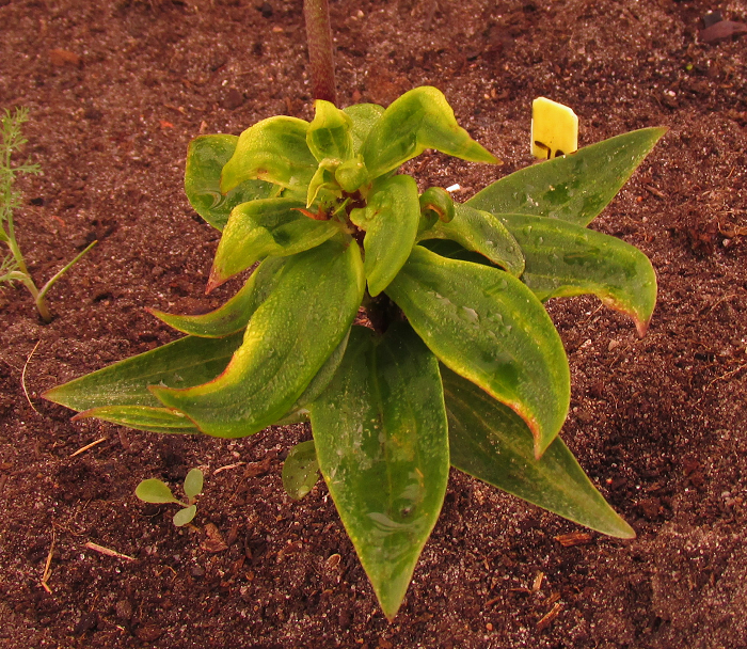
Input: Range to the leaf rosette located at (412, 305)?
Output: 0.32 m
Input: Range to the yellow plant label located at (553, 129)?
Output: 0.37 m
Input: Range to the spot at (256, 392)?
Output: 0.30 m
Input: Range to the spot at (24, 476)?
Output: 0.43 m
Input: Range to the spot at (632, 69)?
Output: 0.55 m
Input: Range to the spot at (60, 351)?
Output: 0.47 m
